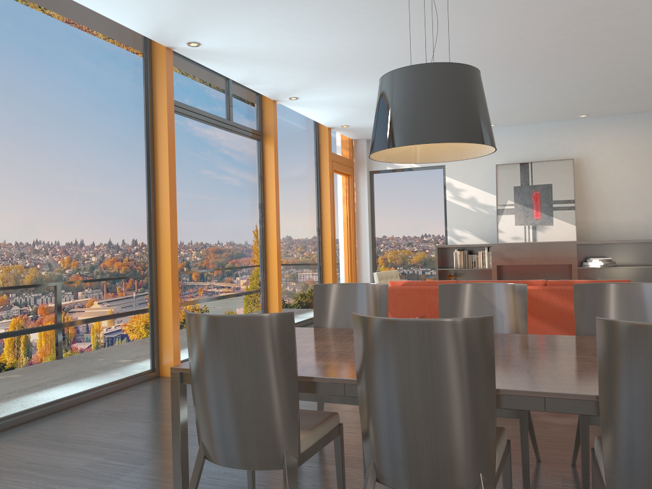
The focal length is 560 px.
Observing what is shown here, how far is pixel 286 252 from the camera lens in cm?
811

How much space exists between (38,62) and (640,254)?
8.44 metres

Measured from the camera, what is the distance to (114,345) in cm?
491

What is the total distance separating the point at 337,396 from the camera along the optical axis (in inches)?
115

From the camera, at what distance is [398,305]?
5334 mm

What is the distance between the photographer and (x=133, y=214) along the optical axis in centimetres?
518

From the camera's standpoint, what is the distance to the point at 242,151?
277 inches

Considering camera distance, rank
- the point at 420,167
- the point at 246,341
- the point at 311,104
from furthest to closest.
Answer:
1. the point at 420,167
2. the point at 311,104
3. the point at 246,341

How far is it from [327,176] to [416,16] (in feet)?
14.9

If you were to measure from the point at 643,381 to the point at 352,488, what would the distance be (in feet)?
5.47

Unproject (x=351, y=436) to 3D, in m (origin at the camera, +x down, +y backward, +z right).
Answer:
(1.24, -3.55, 0.16)

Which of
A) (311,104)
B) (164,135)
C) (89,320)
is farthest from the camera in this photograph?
(311,104)

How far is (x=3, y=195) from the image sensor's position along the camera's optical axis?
3.96m

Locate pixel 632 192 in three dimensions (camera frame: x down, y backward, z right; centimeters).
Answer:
(-74, -887, 482)

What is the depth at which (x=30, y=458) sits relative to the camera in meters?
3.33

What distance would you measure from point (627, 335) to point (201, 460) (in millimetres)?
1578

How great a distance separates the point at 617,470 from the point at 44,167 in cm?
417

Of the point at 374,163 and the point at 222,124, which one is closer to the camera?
the point at 222,124

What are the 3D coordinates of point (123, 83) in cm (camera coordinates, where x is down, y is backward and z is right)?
(-142, -511, -184)

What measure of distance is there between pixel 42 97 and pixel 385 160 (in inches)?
117

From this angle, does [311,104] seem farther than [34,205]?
Yes

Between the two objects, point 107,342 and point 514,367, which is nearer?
point 514,367

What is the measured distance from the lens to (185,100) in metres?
5.98
